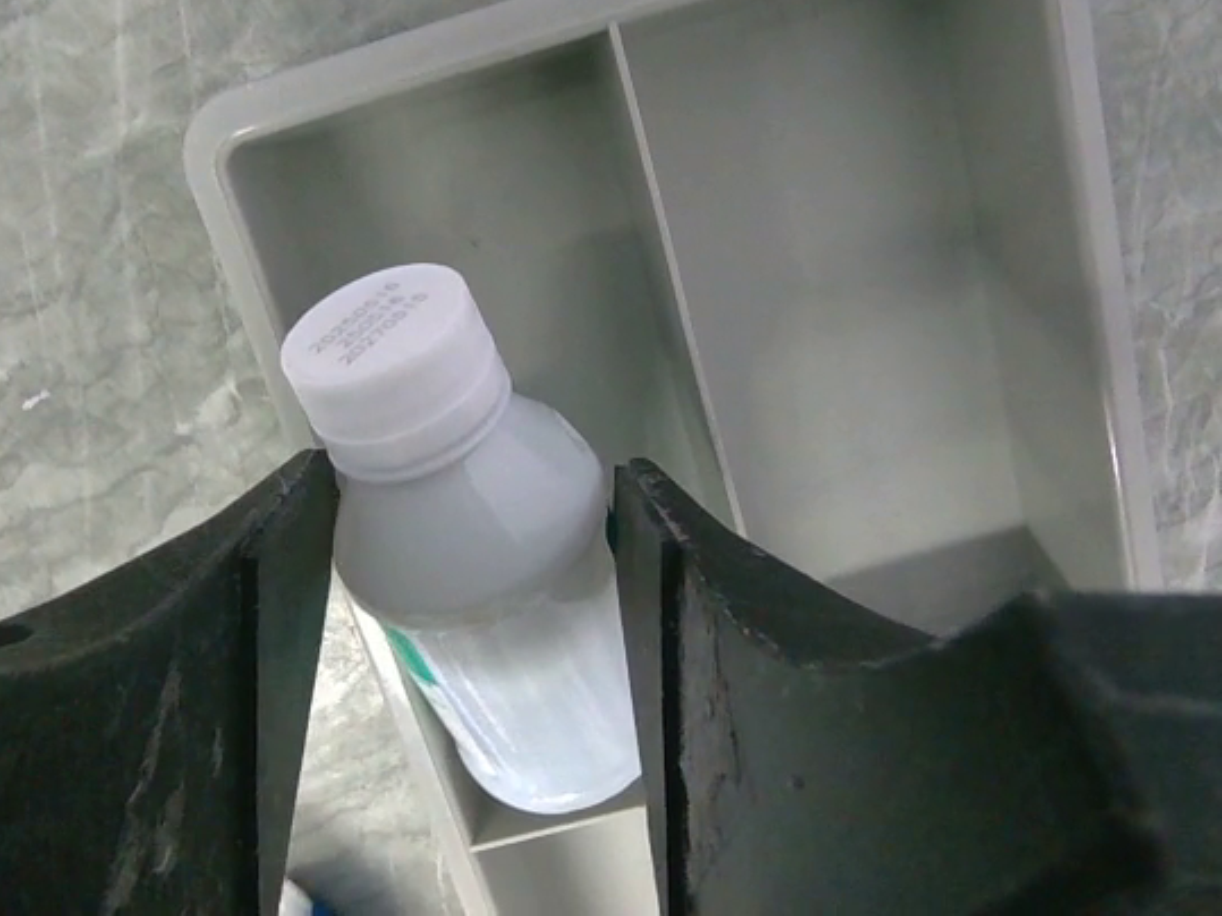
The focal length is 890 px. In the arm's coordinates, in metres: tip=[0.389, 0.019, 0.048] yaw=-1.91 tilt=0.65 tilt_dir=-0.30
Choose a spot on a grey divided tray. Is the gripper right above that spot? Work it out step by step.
Grey divided tray: pixel (860, 282)
Where the gripper would land: (495, 466)
Offset right in the image: about 0.073 m
Offset up in the image: about 0.026 m
Image right, in the arm's axes = (cos(yaw), sin(yaw)) = (cos(-1.91), sin(-1.91)) = (-0.333, -0.943)
Image up, in the arm's axes = (-sin(yaw), cos(yaw)) = (0.943, -0.333)
Move = offset right * image right + offset up * image up = 0.073 * (-0.333, -0.943) + 0.026 * (0.943, -0.333) = (0.000, -0.077) m
Target = tip + move = (0.389, 0.019) + (0.000, -0.077) = (0.389, -0.058) m
Length of the move = sqrt(0.000^2 + (-0.077)^2) = 0.077 m
Lined up (within 0.02 m)? 0.077 >= 0.02, so no
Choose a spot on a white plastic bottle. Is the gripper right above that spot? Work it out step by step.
White plastic bottle: pixel (452, 472)
Where the gripper would land: (495, 466)
Offset right in the image: about -0.006 m
Offset up in the image: about 0.004 m
Image right, in the arm's axes = (cos(yaw), sin(yaw)) = (cos(-1.91), sin(-1.91)) = (-0.333, -0.943)
Image up, in the arm's axes = (-sin(yaw), cos(yaw)) = (0.943, -0.333)
Move = offset right * image right + offset up * image up = -0.006 * (-0.333, -0.943) + 0.004 * (0.943, -0.333) = (0.006, 0.004) m
Target = tip + move = (0.389, 0.019) + (0.006, 0.004) = (0.395, 0.023) m
Length of the move = sqrt(0.006^2 + 0.004^2) = 0.007 m
Lined up (within 0.02 m)? 0.007 < 0.02, so yes
